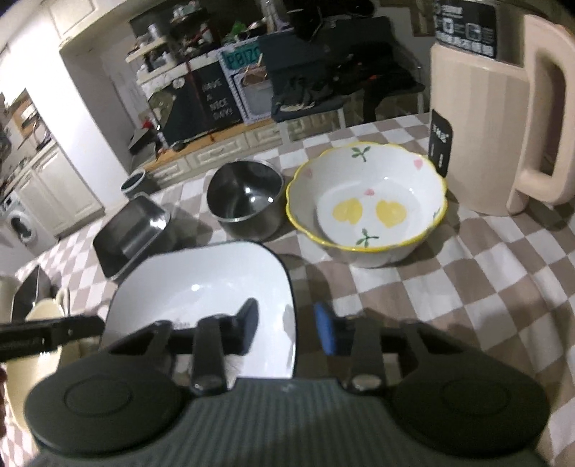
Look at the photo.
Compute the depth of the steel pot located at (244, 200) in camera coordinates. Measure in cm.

I'd say 31.0 centimeters.

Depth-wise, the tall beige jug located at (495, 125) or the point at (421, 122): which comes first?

The tall beige jug located at (495, 125) is closer.

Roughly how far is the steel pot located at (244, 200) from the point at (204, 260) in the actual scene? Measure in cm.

Around 11.8 centimeters, point to point.

